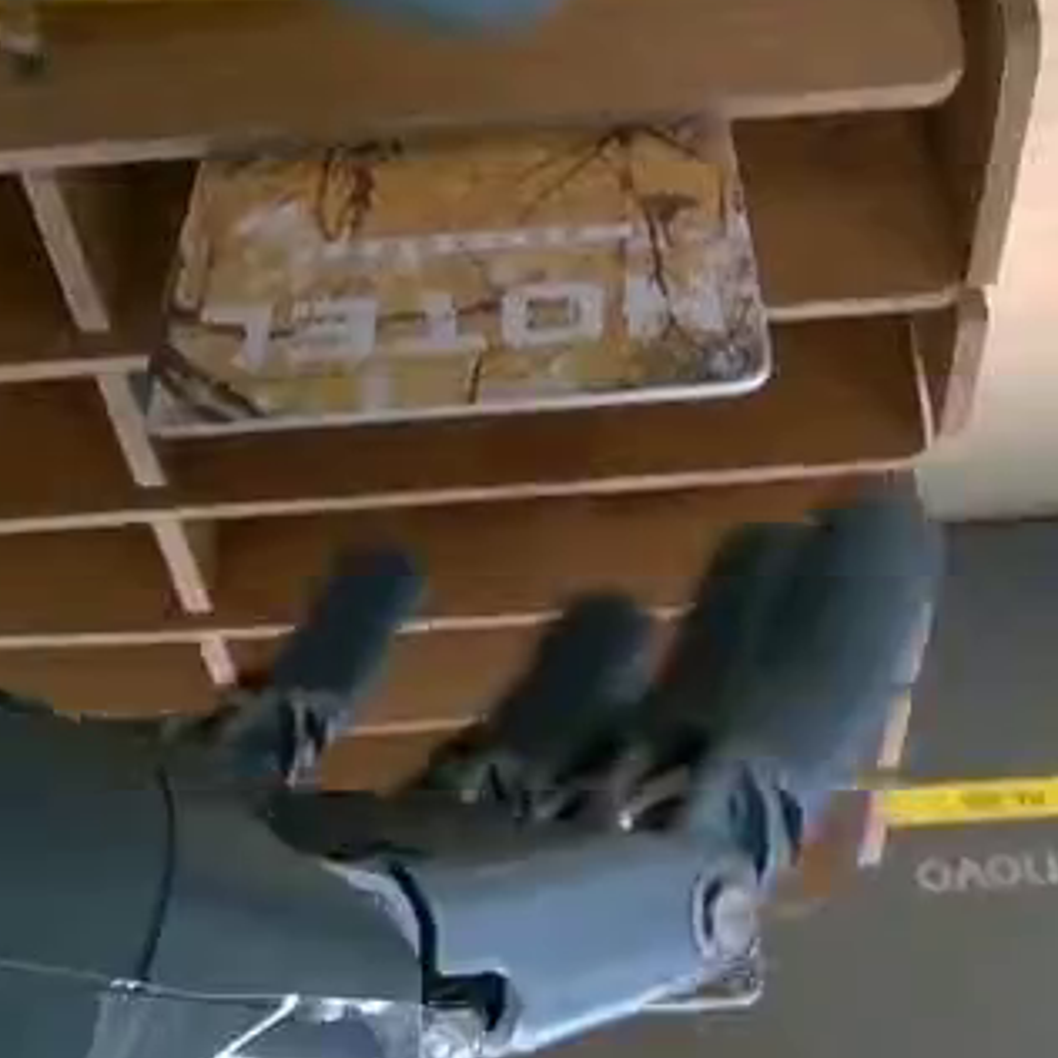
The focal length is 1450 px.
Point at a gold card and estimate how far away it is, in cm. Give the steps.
Position in the image: (460, 276)
Opposite edges: (170, 296), (750, 249)
Size in pixels = sqrt((750 - 170)**2 + (296 - 249)**2) = 582 px
Actual size ~ 5.4 cm
Distance from the camera = focal length * actual size / size in pixels = 1450 * 5.4 / 582 = 13.5 cm
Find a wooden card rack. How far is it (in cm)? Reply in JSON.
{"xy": [306, 61], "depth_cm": 15.1}
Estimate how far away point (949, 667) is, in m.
0.481
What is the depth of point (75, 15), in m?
0.154
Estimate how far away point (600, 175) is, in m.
0.145
